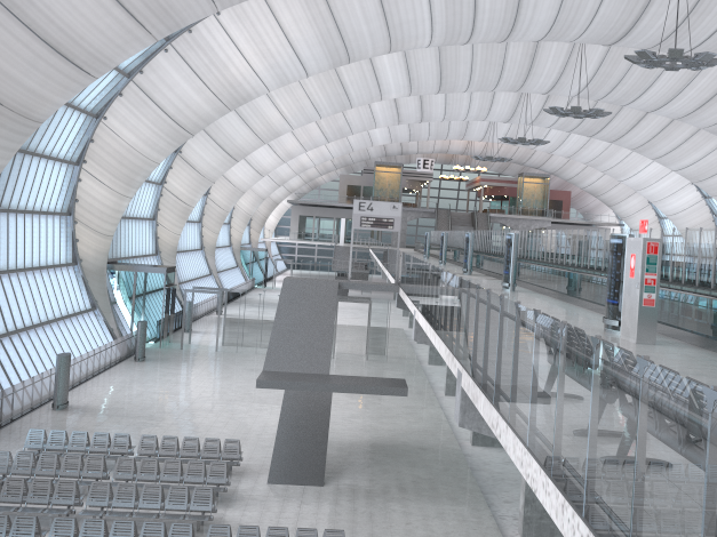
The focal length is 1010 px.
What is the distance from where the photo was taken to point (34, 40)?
27.4 metres

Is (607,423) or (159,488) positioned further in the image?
(159,488)

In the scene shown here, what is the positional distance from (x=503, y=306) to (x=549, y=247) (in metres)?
31.0

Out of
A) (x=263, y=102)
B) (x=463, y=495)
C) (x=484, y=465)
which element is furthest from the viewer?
(x=263, y=102)

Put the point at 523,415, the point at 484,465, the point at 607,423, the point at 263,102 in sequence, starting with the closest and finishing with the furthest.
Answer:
1. the point at 607,423
2. the point at 523,415
3. the point at 484,465
4. the point at 263,102

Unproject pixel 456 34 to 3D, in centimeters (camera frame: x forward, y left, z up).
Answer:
(4765, -467, 1113)

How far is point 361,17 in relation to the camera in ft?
145

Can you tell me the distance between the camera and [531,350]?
7882 mm

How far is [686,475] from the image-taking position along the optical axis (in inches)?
162

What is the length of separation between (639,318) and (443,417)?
20.7m

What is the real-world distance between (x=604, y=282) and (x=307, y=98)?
41.4 m

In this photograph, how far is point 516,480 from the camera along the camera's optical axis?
28.4 meters

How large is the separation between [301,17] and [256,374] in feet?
51.3

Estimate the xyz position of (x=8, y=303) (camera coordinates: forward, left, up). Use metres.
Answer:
(37.20, 12.36, -1.21)

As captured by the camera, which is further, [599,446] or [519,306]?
[519,306]

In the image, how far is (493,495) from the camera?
2666 centimetres

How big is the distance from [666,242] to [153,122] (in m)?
27.5

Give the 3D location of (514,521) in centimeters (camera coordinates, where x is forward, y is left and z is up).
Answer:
(2426, -372, -604)

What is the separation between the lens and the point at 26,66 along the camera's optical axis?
28.0 meters

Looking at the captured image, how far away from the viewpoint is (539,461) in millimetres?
7283

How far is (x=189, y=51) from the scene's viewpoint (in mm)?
43248

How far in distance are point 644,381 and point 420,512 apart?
66.3 ft

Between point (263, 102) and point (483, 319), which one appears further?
point (263, 102)
